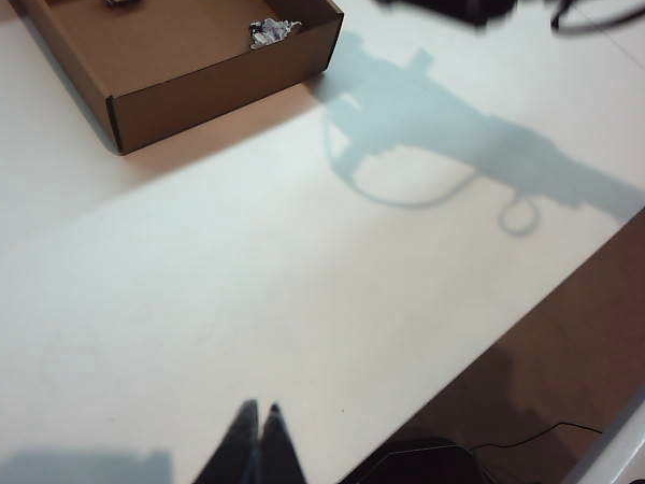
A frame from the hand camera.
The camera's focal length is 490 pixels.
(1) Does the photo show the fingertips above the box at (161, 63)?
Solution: No.
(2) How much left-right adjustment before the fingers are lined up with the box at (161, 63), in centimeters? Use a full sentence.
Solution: The TCP must translate sideways to align with the box at (161, 63), by 12.3 centimeters left.
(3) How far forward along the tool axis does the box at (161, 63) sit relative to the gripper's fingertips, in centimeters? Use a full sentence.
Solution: To be level with the box at (161, 63), the gripper must still advance 37.5 centimeters.
